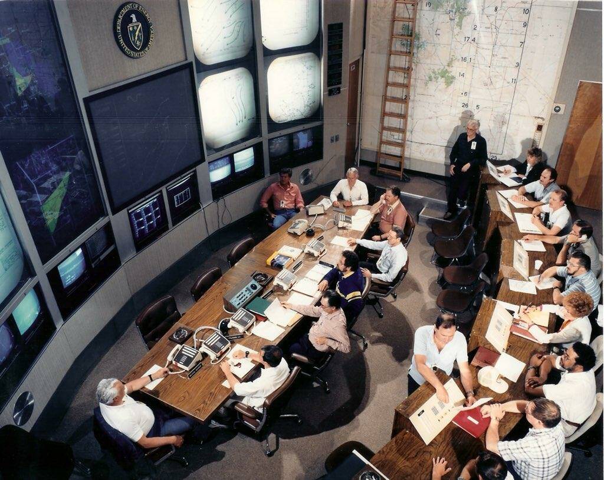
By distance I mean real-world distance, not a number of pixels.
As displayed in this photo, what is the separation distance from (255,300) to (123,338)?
197 cm

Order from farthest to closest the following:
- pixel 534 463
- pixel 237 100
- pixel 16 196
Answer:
pixel 237 100, pixel 16 196, pixel 534 463

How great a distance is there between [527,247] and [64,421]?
213 inches

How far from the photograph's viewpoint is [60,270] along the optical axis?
4.64 m

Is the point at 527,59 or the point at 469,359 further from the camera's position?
the point at 527,59

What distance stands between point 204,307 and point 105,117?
2245 mm

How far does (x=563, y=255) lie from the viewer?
5.23 meters

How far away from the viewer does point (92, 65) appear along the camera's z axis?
4.62 m

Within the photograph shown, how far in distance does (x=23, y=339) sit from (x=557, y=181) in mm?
7953

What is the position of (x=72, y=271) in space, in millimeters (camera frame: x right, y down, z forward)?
(-2370, 329, 4828)

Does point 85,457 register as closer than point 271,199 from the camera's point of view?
Yes

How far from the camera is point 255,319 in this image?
4.62 meters

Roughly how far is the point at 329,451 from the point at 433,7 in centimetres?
683

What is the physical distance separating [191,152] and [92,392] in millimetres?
3130

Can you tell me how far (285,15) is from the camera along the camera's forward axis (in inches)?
262

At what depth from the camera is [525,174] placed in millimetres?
7023

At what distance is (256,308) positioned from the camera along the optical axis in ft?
15.5

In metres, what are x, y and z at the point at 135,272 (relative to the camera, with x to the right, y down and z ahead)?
(-2.07, 0.40, 5.81)

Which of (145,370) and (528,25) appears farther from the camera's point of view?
(528,25)

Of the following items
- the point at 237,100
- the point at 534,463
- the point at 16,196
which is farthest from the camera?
the point at 237,100

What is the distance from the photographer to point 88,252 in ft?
16.6

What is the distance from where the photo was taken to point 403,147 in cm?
865

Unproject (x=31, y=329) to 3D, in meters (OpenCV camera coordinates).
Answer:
(-2.49, 0.82, 4.30)
